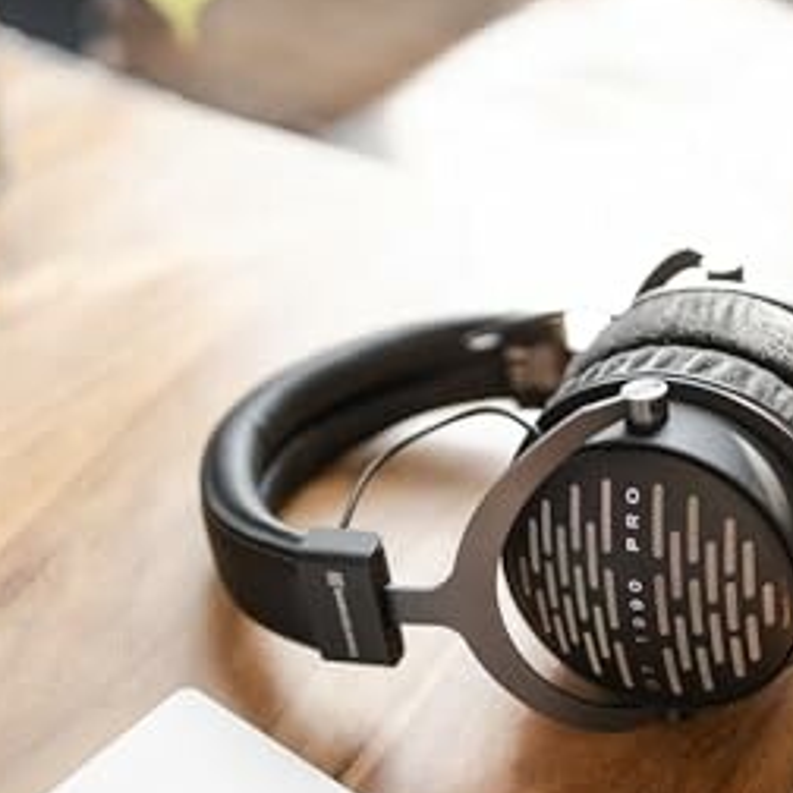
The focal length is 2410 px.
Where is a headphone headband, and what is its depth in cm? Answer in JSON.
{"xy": [325, 429], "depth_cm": 77.8}
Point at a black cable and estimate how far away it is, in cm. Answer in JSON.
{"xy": [416, 438], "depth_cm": 76.4}
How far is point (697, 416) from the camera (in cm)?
64.0
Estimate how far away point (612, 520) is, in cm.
64.4
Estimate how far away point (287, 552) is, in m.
0.68
